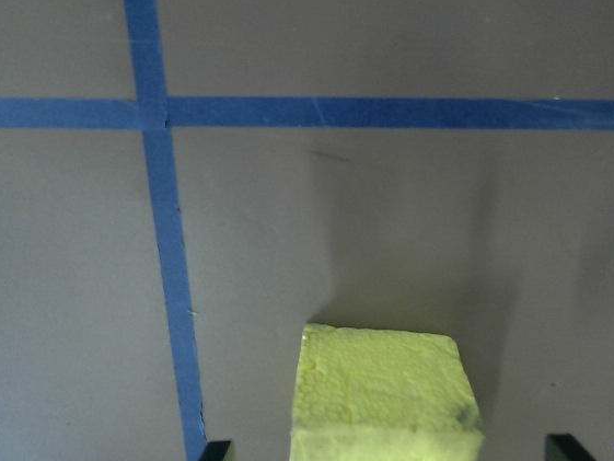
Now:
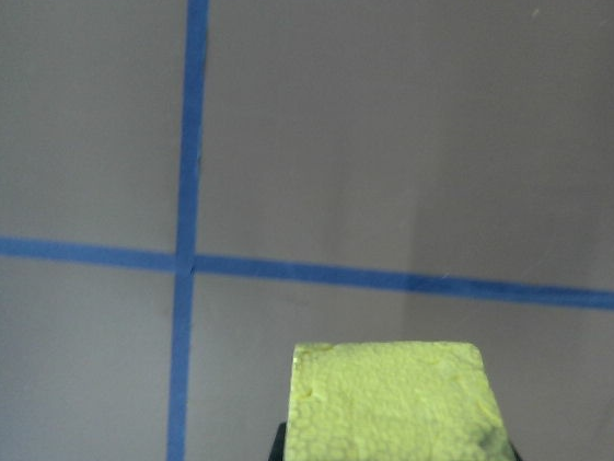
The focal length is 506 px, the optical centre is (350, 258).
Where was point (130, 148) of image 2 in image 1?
out of view
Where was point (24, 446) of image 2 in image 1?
out of view
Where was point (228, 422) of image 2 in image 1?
[250, 332]
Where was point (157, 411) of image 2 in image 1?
[152, 327]
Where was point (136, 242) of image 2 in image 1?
[73, 85]
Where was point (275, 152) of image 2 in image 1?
out of view
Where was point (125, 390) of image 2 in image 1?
[103, 304]
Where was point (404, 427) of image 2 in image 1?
moved
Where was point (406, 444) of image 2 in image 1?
moved
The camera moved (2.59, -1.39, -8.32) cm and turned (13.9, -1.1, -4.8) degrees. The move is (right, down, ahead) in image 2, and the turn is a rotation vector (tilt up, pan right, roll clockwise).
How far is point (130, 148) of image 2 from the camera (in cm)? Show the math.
Match in image 1: out of view, so can't triangulate
Depth by eye ~ 25.2 cm
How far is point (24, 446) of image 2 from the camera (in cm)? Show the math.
Match in image 1: out of view, so can't triangulate
Depth by eye ~ 28.4 cm
